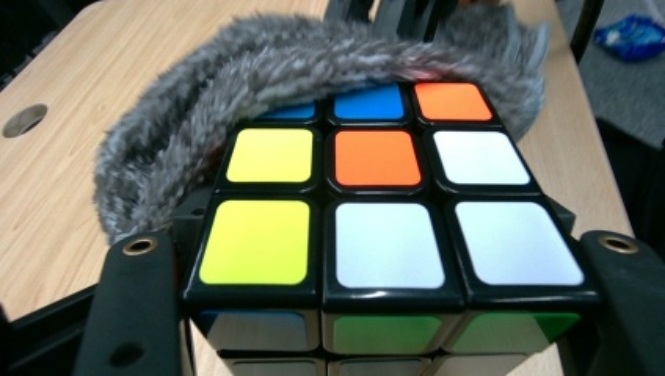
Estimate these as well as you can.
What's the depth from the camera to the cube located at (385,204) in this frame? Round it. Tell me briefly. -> The cube located at (385,204) sits 3 inches from the camera.
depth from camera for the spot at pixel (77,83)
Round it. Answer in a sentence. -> From where the picture was taken, the spot at pixel (77,83) is about 15 inches away.
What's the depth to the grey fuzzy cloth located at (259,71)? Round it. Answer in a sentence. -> The distance from the camera to the grey fuzzy cloth located at (259,71) comes out to 4 inches.
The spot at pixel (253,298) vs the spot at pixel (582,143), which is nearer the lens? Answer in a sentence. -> From the camera's viewpoint, the closer of the spot at pixel (253,298) and the spot at pixel (582,143) is the spot at pixel (253,298).
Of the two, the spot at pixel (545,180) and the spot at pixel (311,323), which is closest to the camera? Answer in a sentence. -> Of the spot at pixel (545,180) and the spot at pixel (311,323), the lower depth value goes to the spot at pixel (311,323).
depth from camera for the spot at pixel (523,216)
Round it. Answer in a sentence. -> Judging by eye, the spot at pixel (523,216) is 3 inches from the camera.
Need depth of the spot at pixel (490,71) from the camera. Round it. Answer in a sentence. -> The z-distance from the camera to the spot at pixel (490,71) is 4 inches.
